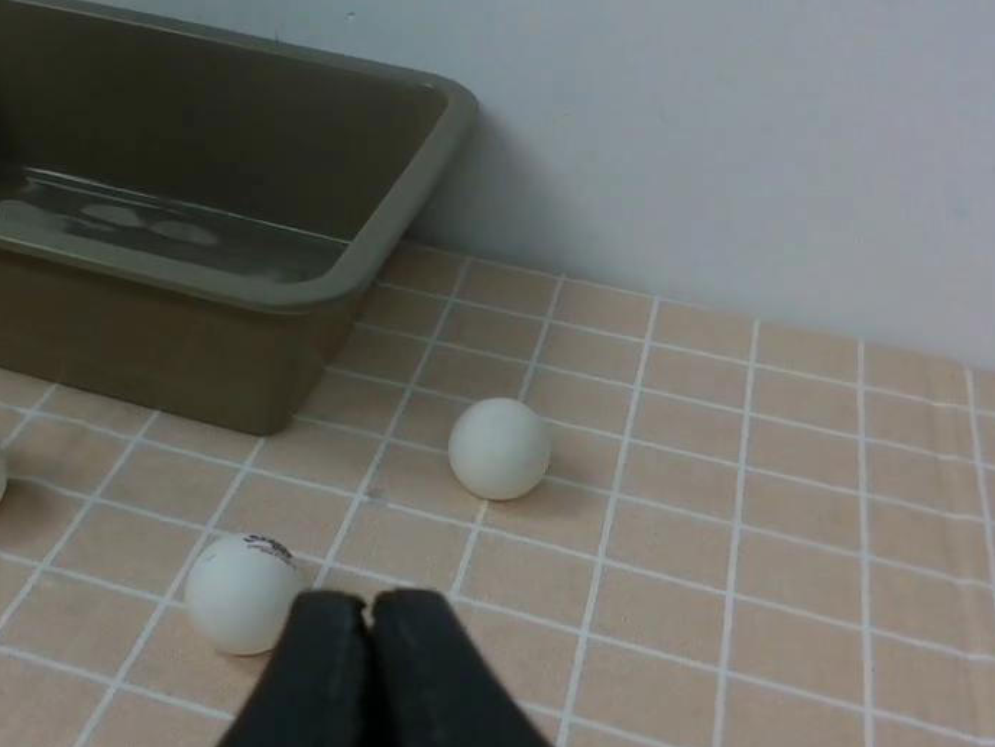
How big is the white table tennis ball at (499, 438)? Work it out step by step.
Actual size ≈ 3.9 cm
Edge pixels: (499, 398), (499, 500)
Size in pixels = 500 - 398 = 102 px
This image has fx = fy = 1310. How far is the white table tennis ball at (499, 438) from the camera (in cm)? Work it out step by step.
Distance from the camera = focal length · actual size / size in pixels = 1310 · 3.9 / 102 = 50.1 cm
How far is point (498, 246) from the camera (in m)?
0.688
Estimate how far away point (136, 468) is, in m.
0.526
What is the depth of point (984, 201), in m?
0.587
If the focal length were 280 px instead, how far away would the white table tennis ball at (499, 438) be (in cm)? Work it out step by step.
Distance from the camera = focal length · actual size / size in pixels = 280 · 3.9 / 102 = 10.7 cm
